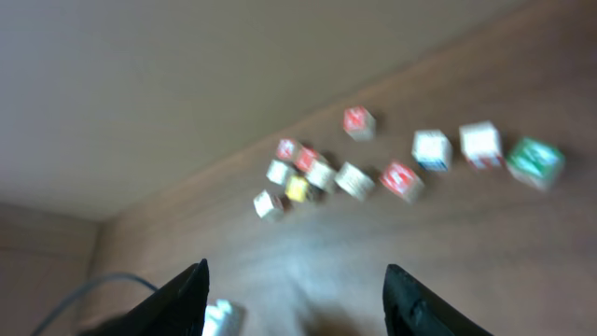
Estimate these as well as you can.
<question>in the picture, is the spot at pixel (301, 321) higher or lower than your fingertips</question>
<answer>lower</answer>
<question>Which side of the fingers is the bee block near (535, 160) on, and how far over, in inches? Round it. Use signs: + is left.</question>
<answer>-9</answer>
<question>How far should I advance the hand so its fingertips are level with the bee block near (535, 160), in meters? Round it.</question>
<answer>0.18</answer>
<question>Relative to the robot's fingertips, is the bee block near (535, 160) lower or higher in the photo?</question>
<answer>higher</answer>
